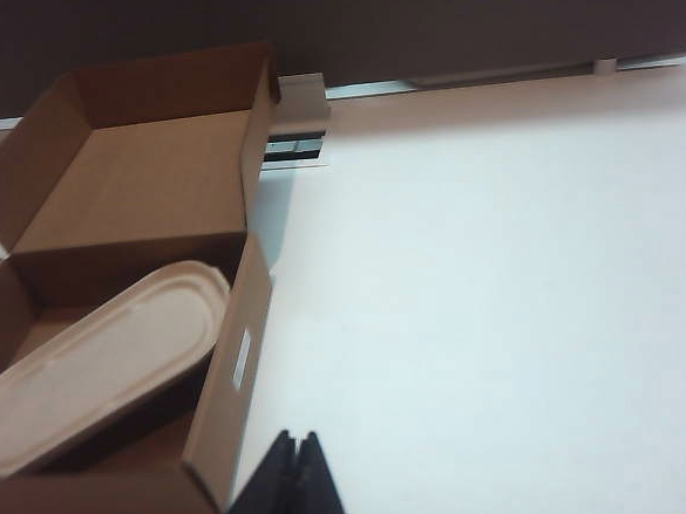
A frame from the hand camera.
The cream-white lid near (97, 369) sits 36 cm from the camera.
Comparing the paper box near (231, 354) and the surface at (556, 110), the smaller distance from the camera belongs to the paper box near (231, 354).
The depth of the surface at (31, 327) is 44 cm.
Measured from the camera, the surface at (31, 367) is 39 cm away.
